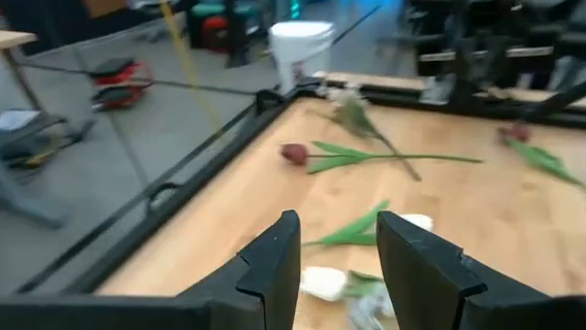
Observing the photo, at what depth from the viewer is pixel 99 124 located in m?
2.818

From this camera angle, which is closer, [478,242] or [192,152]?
[478,242]

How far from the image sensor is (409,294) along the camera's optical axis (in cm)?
8.1

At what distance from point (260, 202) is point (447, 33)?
0.380m

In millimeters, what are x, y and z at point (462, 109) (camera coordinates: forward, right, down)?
(677, 352, -114)

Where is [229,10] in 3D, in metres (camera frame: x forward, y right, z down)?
(3.839, -0.709, -1.735)

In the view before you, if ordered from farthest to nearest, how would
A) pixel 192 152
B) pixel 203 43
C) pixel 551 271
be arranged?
pixel 203 43 > pixel 192 152 > pixel 551 271

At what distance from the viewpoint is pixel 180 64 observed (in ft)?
13.279

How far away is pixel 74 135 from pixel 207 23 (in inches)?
88.75

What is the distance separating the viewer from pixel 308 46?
243.9 cm

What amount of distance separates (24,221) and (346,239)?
2.117 m

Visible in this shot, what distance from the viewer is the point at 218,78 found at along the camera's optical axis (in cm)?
357.4

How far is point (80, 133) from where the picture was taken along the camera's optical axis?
103.75 inches

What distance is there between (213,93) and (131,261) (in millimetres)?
3006

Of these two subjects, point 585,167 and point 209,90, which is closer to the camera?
point 585,167

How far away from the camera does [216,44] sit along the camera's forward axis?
4.291m

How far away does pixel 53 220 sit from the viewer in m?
1.789

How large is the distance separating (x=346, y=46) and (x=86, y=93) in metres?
2.818

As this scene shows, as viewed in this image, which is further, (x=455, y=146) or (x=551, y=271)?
(x=455, y=146)

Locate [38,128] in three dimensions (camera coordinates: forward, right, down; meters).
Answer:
(2.546, -1.873, -0.269)

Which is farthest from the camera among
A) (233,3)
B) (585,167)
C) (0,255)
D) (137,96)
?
(233,3)

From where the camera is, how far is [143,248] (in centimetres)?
44.2

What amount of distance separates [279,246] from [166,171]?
2.241m
